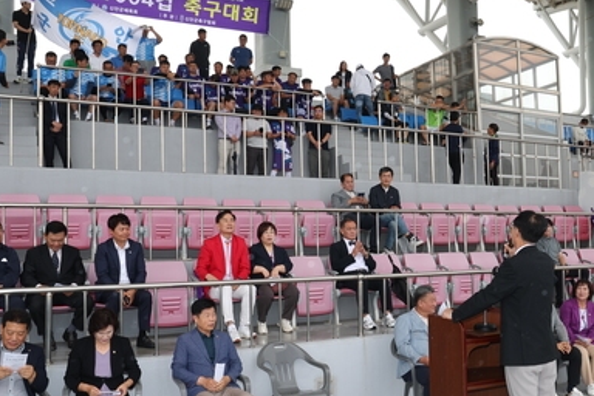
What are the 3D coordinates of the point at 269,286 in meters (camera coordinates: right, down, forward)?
(-0.25, 0.83, 6.34)

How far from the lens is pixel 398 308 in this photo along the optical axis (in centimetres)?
743

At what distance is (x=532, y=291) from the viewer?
12.5 feet

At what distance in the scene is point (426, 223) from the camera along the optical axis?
9.29m

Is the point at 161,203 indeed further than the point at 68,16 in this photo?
No

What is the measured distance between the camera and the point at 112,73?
1040 cm

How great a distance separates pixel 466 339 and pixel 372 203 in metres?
4.83

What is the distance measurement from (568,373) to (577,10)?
20.2m

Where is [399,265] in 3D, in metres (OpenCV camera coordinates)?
(1.15, 0.76, 7.59)

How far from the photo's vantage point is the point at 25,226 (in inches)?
274

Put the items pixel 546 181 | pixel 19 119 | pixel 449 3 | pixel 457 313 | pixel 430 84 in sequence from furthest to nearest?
pixel 449 3 > pixel 430 84 > pixel 546 181 > pixel 19 119 > pixel 457 313

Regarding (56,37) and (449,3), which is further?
(449,3)

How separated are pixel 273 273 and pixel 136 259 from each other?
4.11 ft

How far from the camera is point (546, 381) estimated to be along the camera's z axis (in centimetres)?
387

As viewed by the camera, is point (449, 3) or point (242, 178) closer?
point (242, 178)

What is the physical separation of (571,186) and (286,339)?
10026 mm

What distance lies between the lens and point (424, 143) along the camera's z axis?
43.1 feet

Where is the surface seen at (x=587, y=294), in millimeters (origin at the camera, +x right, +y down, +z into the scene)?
(2907, 968, 6680)

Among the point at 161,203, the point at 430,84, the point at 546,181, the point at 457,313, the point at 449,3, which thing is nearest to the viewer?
the point at 457,313

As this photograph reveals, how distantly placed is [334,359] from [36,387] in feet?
7.95

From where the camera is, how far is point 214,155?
10.6 m

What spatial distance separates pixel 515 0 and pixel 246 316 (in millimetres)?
20664

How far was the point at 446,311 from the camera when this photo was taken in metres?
4.58
